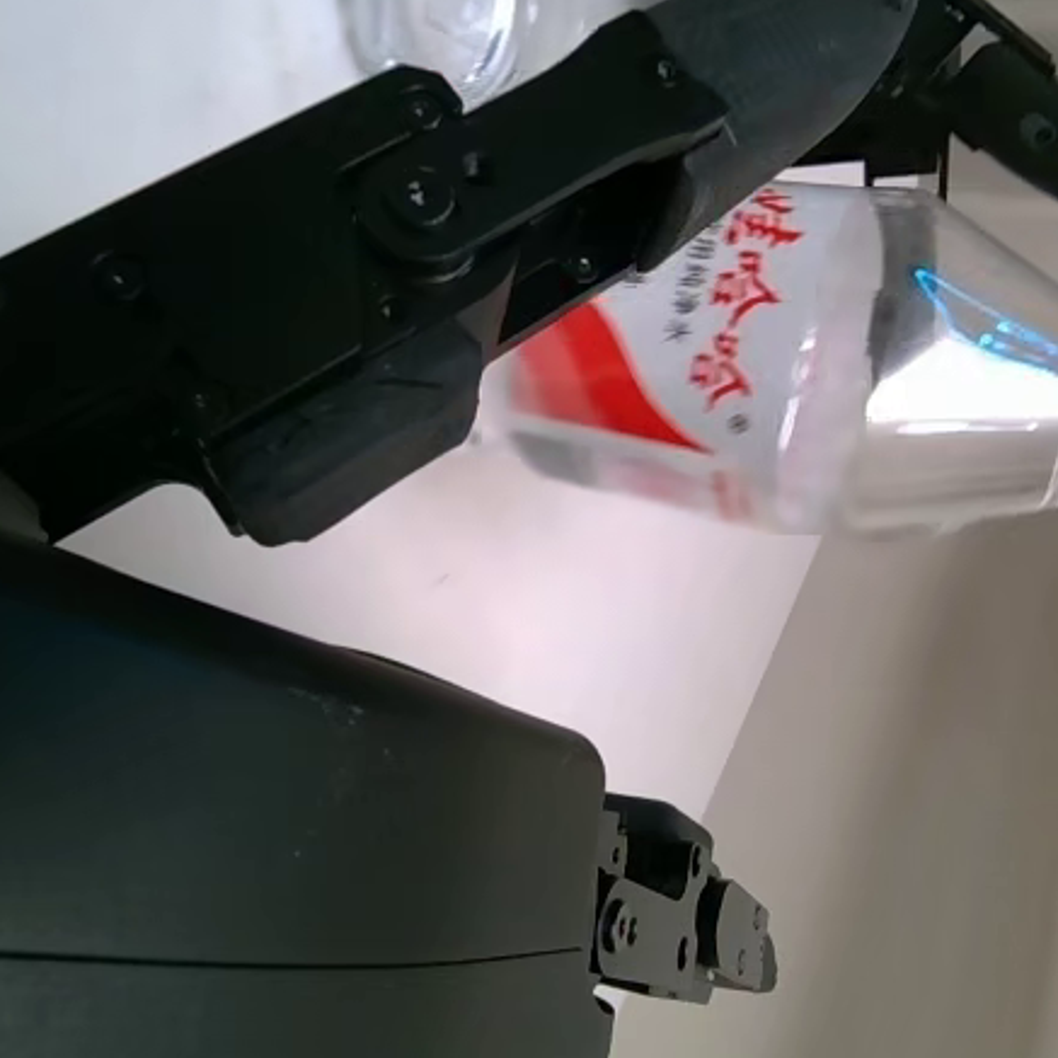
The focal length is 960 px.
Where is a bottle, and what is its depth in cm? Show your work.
Location: (841, 361)
Opposite edges: (884, 528), (897, 189)
Apparent span = sqrt((897 - 884)**2 + (528 - 189)**2) = 339 px
Physical span ~ 5.0 cm
Distance = focal length * physical span / apparent span = 960 * 5.0 / 339 = 14.2 cm
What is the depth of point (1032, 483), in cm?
13.3
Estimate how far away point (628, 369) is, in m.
0.138
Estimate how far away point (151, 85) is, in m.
0.154
